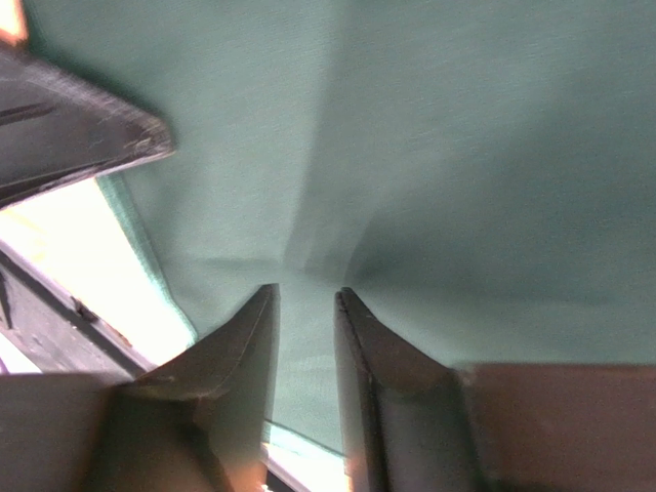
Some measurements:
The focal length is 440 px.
depth reading for point (586,53) (millimeters) = 95
3D distance between point (396,51) and point (221,152) (millimeters) = 71
point (396,51) range from camera (millimeters) = 113
depth order point (537,320) vs point (349,275) - farther = point (349,275)
camera depth of point (221,152) (millimeters) = 154
point (276,219) camera depth (millimeters) = 159
